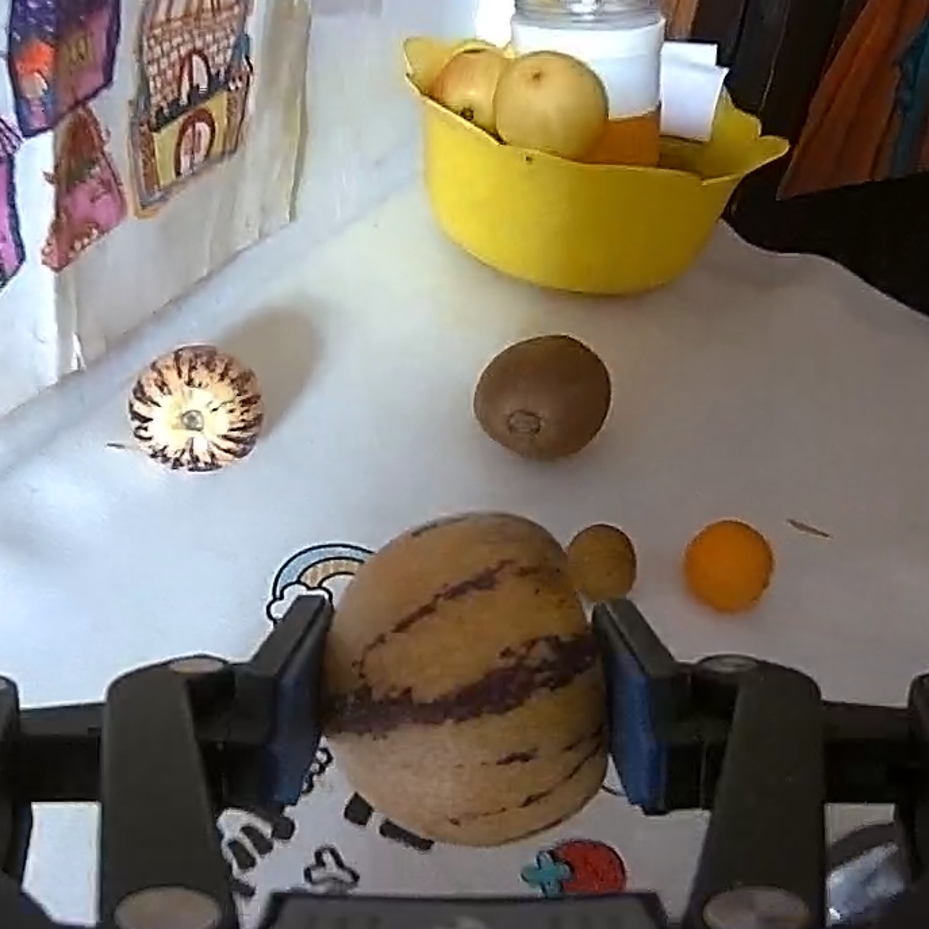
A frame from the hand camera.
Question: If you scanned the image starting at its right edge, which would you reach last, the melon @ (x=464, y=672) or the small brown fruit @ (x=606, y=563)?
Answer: the melon

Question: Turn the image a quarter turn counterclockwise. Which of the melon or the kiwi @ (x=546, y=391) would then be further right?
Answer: the melon

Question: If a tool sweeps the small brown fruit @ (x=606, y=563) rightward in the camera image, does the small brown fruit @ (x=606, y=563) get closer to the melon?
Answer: no

